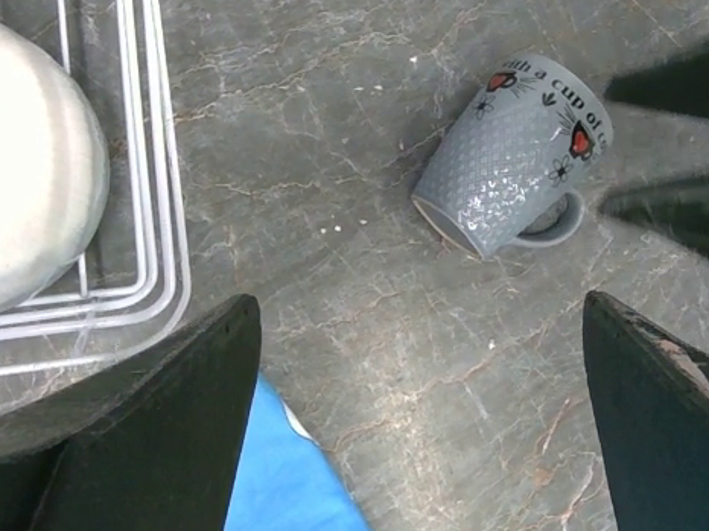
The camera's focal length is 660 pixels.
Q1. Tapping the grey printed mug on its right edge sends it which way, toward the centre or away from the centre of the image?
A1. toward the centre

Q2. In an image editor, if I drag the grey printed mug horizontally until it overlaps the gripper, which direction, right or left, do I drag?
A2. left

